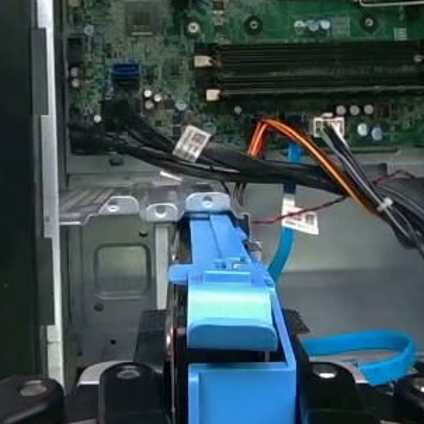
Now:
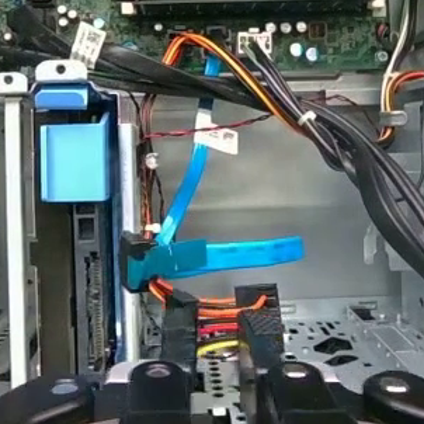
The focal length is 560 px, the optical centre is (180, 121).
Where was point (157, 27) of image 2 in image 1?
[237, 110]
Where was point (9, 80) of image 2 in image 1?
[161, 210]
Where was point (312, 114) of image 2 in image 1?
[389, 201]
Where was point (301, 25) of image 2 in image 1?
[368, 108]
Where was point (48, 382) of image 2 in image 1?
on the gripper
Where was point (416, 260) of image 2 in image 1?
out of view
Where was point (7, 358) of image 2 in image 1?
out of view
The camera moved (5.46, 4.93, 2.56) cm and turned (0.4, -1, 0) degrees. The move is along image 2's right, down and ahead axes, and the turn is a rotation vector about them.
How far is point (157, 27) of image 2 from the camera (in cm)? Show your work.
Same point in image 1: (237, 110)
Lens distortion: small
Corrected for the turn = (237, 110) rotated by (-0.4, 1, 0) degrees = (247, 114)
Disparity in x = 247 - 157 = 90 px
Pixels from centre = 247 - 180 = 67 px
Depth = (focal length · move right - pixels from centre · move ahead) / disparity = (560 · 5.46 - 67 · 2.56) / 90 = (3057.6 - 171.52) / 90 = 2886.08 / 90 = 32.1 cm
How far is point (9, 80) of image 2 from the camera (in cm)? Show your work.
Same point in image 1: (161, 210)
Lens distortion: small
Corrected for the turn = (161, 210) rotated by (-0.4, 1, 0) degrees = (171, 214)
Disparity in x = 171 - 9 = 162 px
Pixels from centre = 171 - 180 = -9 px
Depth = (focal length · move right - pixels from centre · move ahead) / disparity = (560 · 5.46 - (-9) · 2.56) / 162 = (3057.6 - (-23.04)) / 162 = 3080.64 / 162 = 19.0 cm
